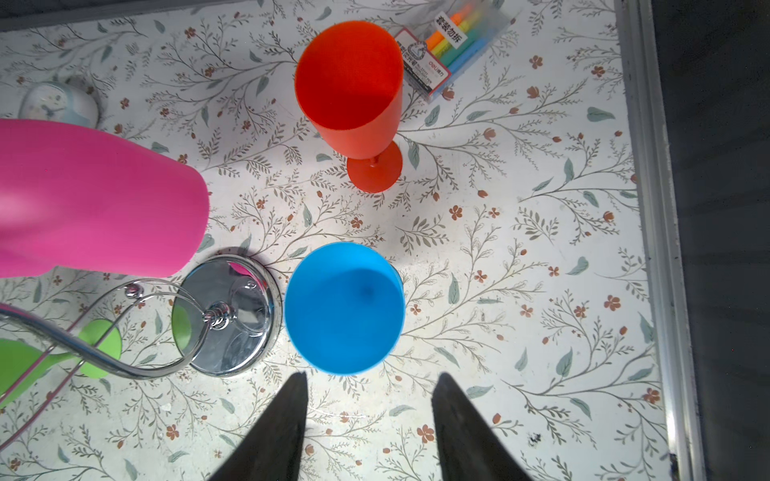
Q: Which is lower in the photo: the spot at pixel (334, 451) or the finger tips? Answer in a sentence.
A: The spot at pixel (334, 451) is lower in the photo.
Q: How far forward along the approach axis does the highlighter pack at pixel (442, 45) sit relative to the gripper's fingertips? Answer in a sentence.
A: Ignoring sideways offset, the highlighter pack at pixel (442, 45) is ahead of the fingertips along the tool axis by 357 millimetres.
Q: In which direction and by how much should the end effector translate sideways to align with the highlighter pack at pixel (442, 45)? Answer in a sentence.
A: The TCP must translate sideways to align with the highlighter pack at pixel (442, 45), by 99 millimetres right.
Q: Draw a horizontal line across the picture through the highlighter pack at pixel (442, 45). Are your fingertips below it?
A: Yes.
